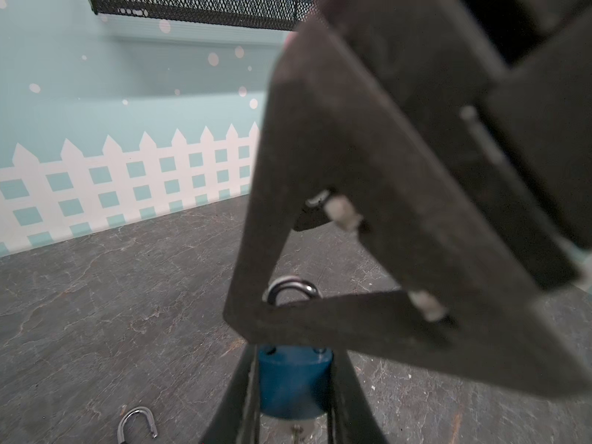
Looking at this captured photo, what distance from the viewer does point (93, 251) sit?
17.14 inches

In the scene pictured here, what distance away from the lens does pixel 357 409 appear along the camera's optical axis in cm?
6.5

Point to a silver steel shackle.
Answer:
(293, 282)

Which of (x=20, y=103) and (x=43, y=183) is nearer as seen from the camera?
(x=20, y=103)

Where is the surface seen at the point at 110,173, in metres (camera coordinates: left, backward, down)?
(0.365, -0.477, -0.089)

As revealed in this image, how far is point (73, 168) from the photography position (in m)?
0.441

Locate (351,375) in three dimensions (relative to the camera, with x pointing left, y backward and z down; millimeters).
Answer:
(-17, -76, 43)

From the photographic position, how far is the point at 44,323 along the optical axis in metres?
0.328

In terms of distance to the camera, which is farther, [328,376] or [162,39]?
[162,39]

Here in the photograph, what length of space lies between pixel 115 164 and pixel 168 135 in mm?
113

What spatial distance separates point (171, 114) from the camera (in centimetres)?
49.2

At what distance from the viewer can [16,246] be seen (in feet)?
1.461

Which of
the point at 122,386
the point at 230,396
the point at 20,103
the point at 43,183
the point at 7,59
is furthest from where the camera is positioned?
the point at 43,183

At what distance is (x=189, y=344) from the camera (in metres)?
0.327

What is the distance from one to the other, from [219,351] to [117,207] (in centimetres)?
38.3

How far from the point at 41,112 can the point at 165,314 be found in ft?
1.192

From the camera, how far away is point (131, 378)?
0.951 feet

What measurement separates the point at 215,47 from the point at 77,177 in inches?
13.79
